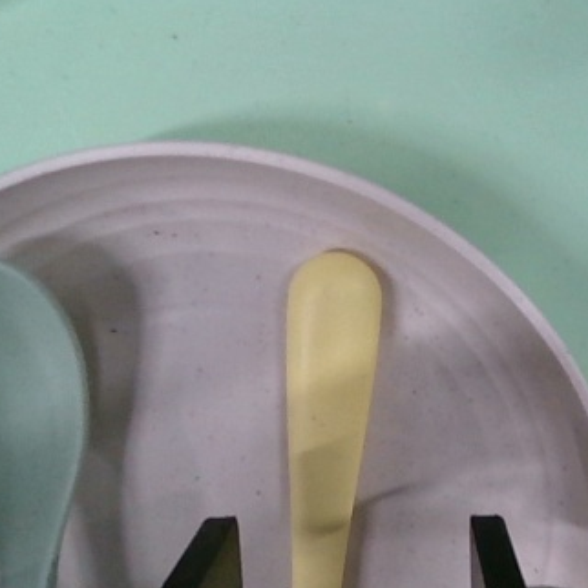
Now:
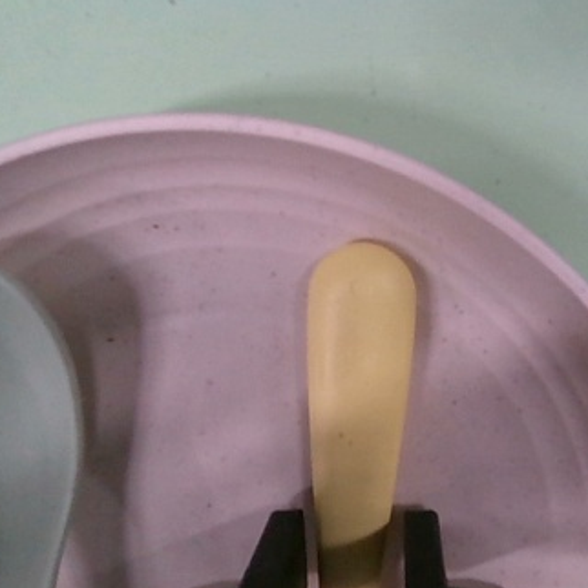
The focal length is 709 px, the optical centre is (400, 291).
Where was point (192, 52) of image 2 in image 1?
[191, 81]
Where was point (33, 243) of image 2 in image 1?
[48, 245]
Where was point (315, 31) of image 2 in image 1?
[299, 67]
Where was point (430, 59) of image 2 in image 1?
[398, 94]
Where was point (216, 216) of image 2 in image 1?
[209, 226]
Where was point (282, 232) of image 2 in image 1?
[266, 241]
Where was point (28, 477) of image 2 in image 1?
[38, 450]
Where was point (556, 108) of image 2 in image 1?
[506, 140]
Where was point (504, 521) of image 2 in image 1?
[456, 496]
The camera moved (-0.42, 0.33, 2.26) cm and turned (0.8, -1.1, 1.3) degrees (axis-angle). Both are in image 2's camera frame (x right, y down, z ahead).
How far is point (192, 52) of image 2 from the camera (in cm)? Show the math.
Match in image 1: (191, 81)
Lens distortion: small
Without the rotation = (191, 81) rotated by (-0.8, 1.1, -1.3) degrees = (202, 97)
Parallax in y = 97 − 52 = 45 px
Pixels from centre = 97 − 291 = -194 px
Depth = (focal length × move down − pixels from centre × move ahead) / parallax = (709 × 0.33 − (-194) × 2.26) / 45 = (233.97 − (-438.44)) / 45 = 672.41 / 45 = 14.9 cm
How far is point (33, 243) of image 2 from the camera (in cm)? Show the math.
Match in image 1: (48, 245)
Lens distortion: small
Without the rotation = (48, 245) rotated by (-0.8, 1.1, -1.3) degrees = (64, 263)
Parallax in x = 64 − 33 = 31 px
Pixels from centre = 64 − 400 = -336 px
Depth = (focal length × move right − pixels from centre × move ahead) / parallax = (709 × (-0.42) − (-336) × 2.26) / 31 = (-297.78 − (-759.36)) / 31 = 461.58 / 31 = 14.9 cm
